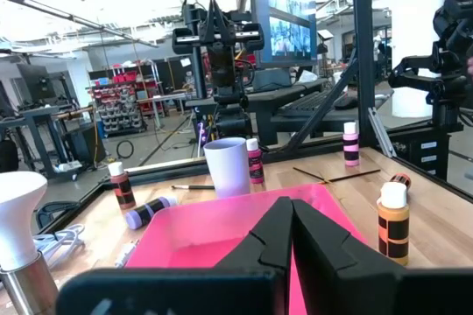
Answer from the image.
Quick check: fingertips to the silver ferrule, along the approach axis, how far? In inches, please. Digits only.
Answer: 5.7
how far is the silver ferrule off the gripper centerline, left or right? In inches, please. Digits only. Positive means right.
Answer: -10.6
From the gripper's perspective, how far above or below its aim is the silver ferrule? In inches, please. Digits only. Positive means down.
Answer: 6.8
